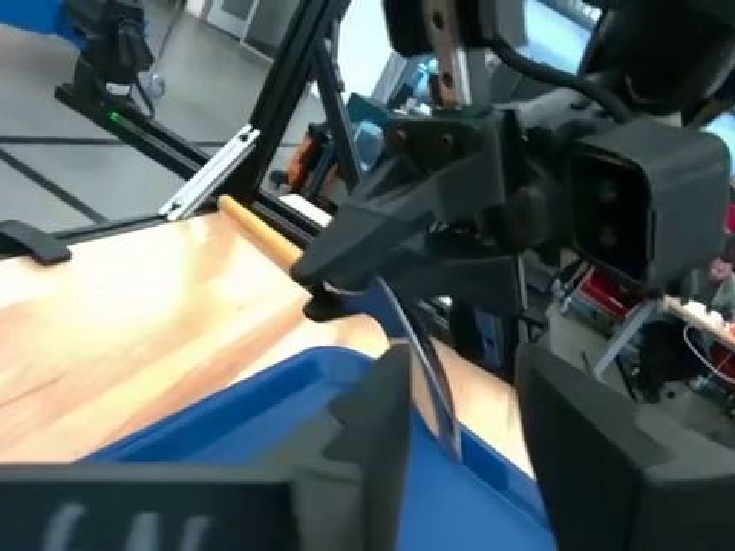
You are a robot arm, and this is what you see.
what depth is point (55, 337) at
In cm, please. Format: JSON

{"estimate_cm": 33.7}

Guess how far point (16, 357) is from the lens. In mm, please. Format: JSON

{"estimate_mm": 311}

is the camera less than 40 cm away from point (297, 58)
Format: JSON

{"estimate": false}

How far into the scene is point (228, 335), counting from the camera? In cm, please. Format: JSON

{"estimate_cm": 42.2}

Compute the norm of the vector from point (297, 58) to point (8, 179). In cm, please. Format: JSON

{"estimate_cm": 210.7}

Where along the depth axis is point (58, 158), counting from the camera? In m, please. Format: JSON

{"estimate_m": 2.515}

